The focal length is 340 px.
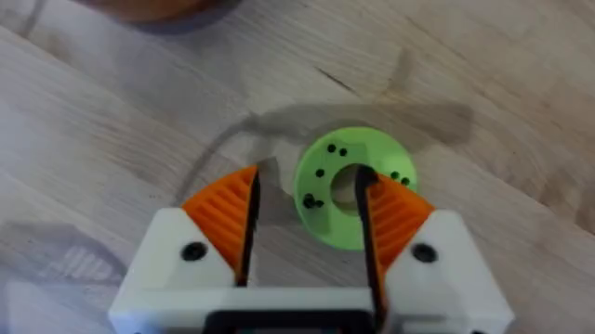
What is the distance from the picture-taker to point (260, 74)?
0.25 metres

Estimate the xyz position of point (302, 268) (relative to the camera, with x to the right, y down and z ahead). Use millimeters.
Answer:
(1, 81, 258)

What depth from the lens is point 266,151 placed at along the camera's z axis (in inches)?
9.91

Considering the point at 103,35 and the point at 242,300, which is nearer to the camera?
the point at 242,300

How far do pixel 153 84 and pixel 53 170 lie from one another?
97 millimetres

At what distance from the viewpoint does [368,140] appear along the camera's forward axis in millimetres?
234

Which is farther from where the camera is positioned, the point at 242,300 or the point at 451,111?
the point at 451,111

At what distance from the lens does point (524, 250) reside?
0.26 meters

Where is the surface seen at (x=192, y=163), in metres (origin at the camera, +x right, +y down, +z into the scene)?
(-0.080, 0.001, 0.251)

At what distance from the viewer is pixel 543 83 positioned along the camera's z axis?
0.25 m

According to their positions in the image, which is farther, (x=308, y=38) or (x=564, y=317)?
(x=564, y=317)

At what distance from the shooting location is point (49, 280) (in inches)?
9.95

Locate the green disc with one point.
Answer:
(356, 200)

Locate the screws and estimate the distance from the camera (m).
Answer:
(320, 173), 0.238 m

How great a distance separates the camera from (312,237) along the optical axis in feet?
0.84

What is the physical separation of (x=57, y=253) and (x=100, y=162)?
0.08m

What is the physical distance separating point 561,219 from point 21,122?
16.14 inches

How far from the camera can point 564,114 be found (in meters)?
0.26

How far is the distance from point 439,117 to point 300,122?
10.3 cm
